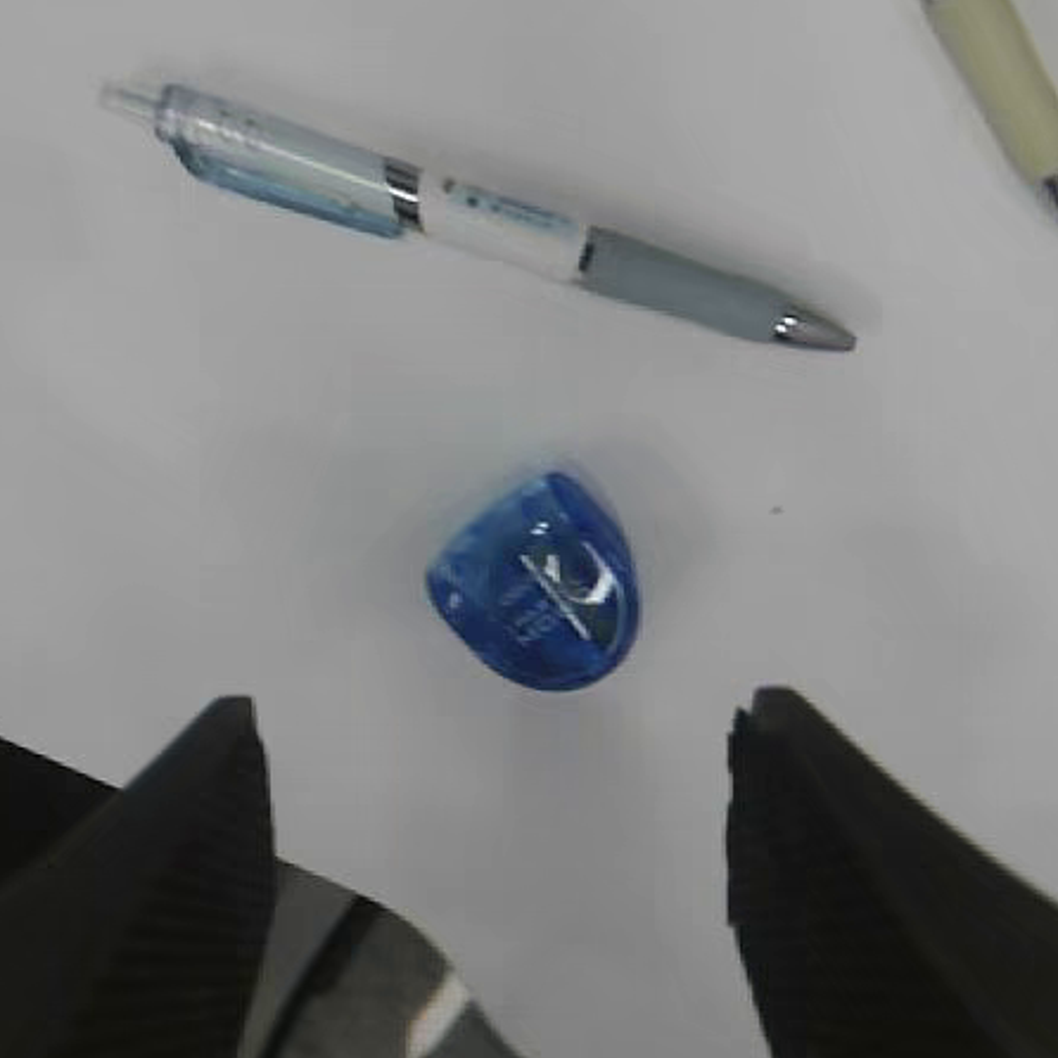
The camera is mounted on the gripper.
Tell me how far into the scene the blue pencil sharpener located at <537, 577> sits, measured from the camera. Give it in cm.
23.0 cm

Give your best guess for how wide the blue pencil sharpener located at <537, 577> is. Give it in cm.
3.8 cm

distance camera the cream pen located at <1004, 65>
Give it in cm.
20.7 cm

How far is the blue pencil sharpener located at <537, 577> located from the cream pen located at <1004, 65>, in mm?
126 mm

